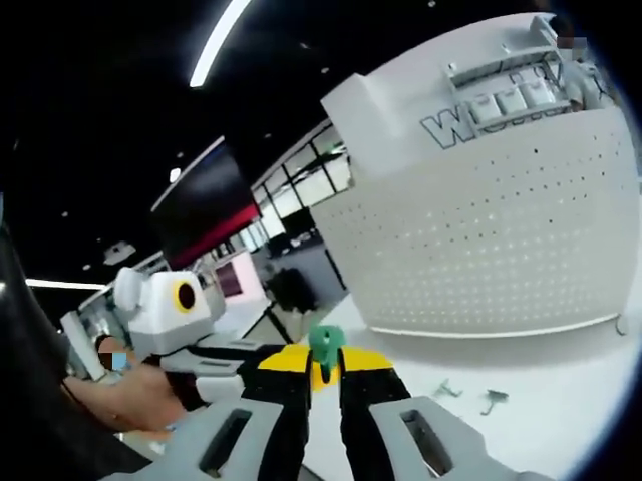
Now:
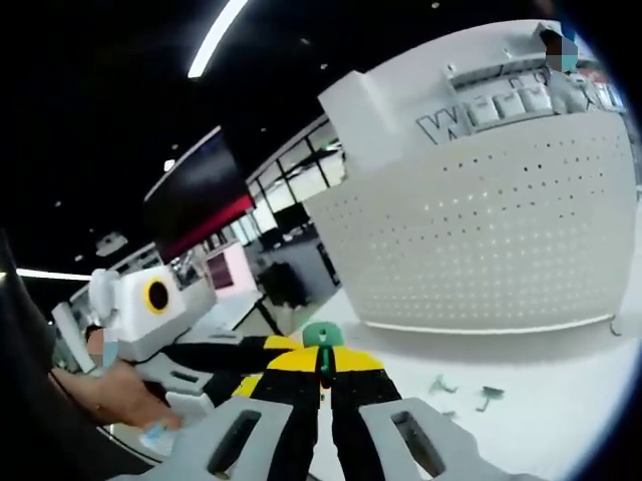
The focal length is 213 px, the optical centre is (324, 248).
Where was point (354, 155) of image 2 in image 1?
[359, 158]
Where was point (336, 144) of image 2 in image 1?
[341, 148]
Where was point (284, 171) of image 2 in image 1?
[290, 176]
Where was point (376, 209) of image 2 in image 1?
[380, 217]
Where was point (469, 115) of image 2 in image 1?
[472, 114]
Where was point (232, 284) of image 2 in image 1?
[240, 292]
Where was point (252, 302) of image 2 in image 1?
[261, 309]
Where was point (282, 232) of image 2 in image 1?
[290, 238]
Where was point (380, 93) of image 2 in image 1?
[383, 95]
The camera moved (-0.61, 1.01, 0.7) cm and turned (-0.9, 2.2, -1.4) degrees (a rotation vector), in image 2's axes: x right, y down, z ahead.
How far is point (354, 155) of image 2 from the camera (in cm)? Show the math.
In image 1: (359, 158)
Lens distortion: too large to triangulate
Depth by eye ≈ 266.6 cm
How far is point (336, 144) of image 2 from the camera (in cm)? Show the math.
In image 1: (341, 148)
Lens distortion: too large to triangulate
Depth by eye ≈ 354.3 cm
